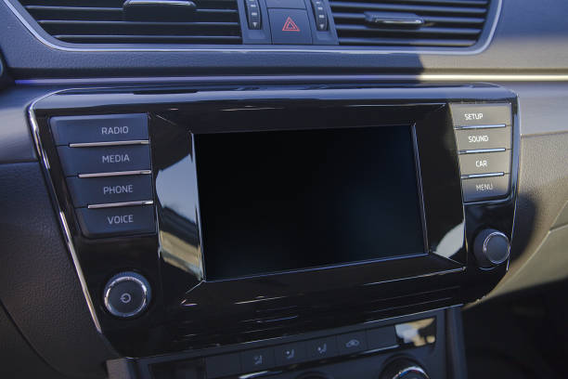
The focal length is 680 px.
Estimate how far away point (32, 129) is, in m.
0.395
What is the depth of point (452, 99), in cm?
45.9
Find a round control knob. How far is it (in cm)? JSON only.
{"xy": [127, 294], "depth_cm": 40.6}
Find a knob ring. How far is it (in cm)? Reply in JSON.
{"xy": [120, 280], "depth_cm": 40.6}
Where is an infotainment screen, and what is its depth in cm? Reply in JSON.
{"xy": [306, 198], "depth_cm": 42.7}
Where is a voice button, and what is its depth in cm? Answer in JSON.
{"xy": [116, 221], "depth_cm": 40.1}
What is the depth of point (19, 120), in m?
0.396
